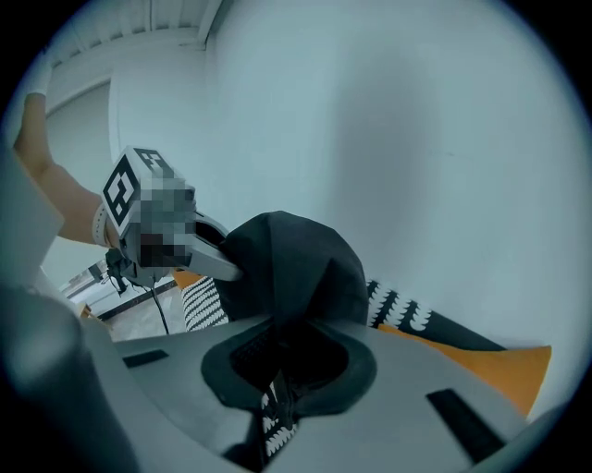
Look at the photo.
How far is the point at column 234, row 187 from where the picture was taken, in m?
Maybe 1.031 metres.
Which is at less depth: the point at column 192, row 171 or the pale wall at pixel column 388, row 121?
The pale wall at pixel column 388, row 121 is closer.
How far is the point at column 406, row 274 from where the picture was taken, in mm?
312 millimetres from the camera.
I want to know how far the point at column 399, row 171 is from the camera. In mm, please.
The depth is 251 millimetres.
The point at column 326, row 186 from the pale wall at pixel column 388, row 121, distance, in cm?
Roughly 24.6 centimetres.
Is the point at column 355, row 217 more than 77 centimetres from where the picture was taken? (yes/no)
no
